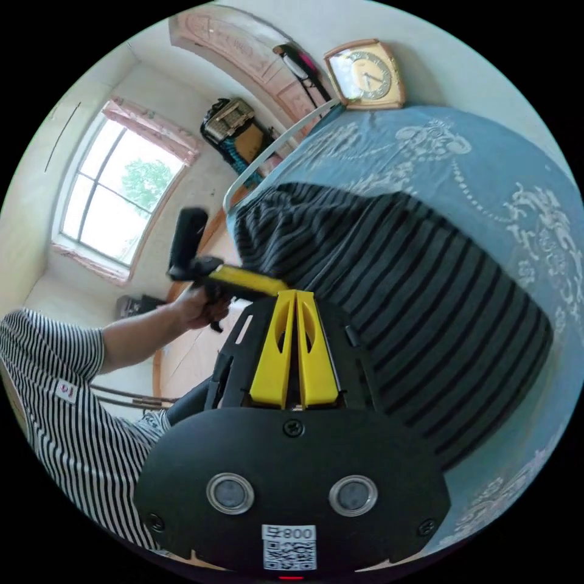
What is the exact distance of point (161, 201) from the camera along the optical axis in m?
2.168

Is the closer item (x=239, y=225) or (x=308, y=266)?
(x=308, y=266)

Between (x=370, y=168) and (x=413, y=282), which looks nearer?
(x=413, y=282)

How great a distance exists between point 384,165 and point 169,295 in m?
4.324

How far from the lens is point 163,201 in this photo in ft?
7.148

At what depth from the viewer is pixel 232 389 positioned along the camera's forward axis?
6.0 cm

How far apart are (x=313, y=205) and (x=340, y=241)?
13.8 centimetres

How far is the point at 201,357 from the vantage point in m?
1.826

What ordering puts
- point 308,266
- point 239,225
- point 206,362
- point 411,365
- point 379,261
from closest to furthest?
point 411,365, point 379,261, point 308,266, point 239,225, point 206,362

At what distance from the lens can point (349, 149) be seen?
466mm

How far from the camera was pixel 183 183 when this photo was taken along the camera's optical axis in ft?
7.062

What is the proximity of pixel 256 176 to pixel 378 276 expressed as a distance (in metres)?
2.641

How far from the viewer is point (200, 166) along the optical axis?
2.095 metres

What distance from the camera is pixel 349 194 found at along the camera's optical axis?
0.332m

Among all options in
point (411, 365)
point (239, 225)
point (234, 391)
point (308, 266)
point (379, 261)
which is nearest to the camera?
point (234, 391)

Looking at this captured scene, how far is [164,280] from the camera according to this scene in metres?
3.094

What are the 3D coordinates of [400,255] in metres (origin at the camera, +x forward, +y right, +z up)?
(0.243, 0.172, 0.068)

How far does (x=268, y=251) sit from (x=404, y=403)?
42.4 centimetres

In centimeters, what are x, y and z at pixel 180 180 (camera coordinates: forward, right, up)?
(209.2, -192.5, 195.0)

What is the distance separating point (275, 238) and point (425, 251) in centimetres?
33.6

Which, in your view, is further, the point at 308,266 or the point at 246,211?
the point at 246,211

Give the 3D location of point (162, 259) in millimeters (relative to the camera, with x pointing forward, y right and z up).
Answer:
(2815, -2697, 756)

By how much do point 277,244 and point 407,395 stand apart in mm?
398
